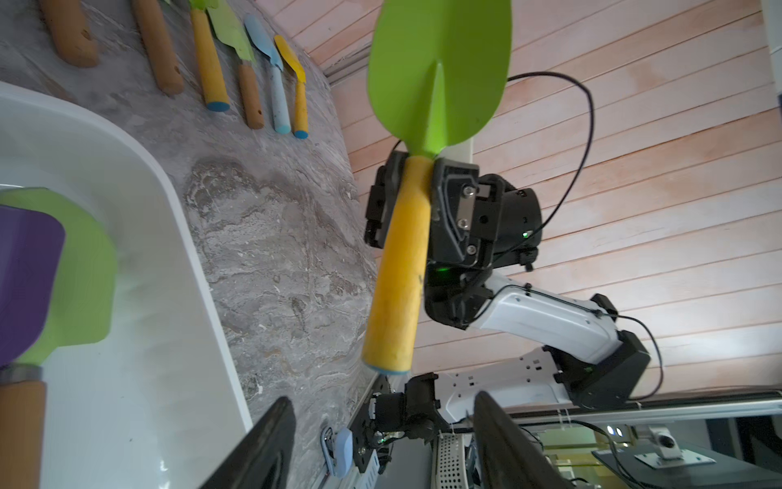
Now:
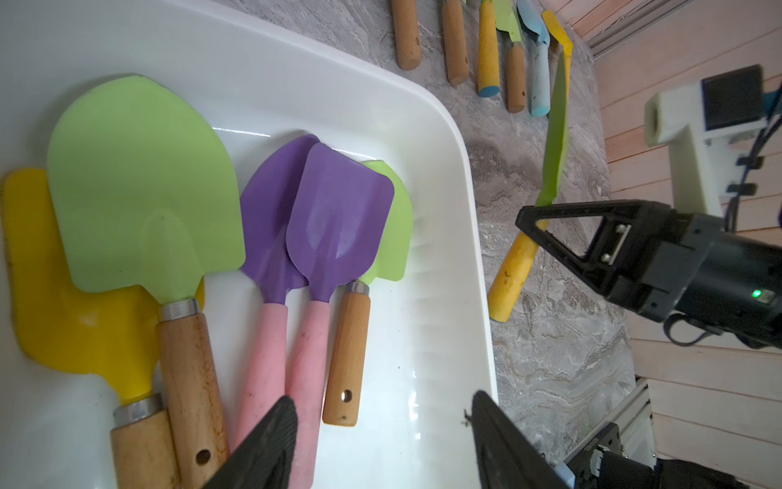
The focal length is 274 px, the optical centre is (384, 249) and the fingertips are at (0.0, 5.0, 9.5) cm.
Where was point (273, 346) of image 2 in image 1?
out of view
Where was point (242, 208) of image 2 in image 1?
out of view
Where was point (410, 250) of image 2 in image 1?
[117, 297]
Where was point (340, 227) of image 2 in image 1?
out of view
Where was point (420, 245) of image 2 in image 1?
[132, 288]
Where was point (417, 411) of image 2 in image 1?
[167, 476]
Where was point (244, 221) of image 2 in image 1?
out of view
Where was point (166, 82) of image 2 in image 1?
out of view
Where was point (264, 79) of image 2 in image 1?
out of view
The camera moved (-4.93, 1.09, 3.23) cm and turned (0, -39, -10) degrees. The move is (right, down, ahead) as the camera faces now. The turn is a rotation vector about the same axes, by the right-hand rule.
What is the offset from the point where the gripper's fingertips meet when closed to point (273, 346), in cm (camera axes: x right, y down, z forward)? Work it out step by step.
Same point in image 1: out of view, so can't triangulate
Depth by eye ≈ 16.0 cm
Right of the camera ≈ -6.5 cm
Down from the camera ≈ 5.3 cm
From the fingertips = (right, down, depth) - fingertips = (-6.5, 5.3, 16.0) - (0.0, 5.0, 9.5) = (-6.5, 0.3, 6.5) cm
Would the fingertips close on that exact spot? no
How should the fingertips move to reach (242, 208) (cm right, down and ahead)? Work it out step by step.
Same point in image 1: out of view, so can't triangulate
Depth by eye ≈ 16.6 cm
Right of the camera = (x - centre x) × depth / focal length = (242 - 384) × 16.6 / 274 = -8.6 cm
Down from the camera = (y - centre y) × depth / focal length = (208 - 249) × 16.6 / 274 = -2.5 cm
From the fingertips = (right, down, depth) - fingertips = (-8.6, -2.5, 16.6) - (0.0, 5.0, 9.5) = (-8.6, -7.5, 7.1) cm
Would the fingertips close on that exact spot? no
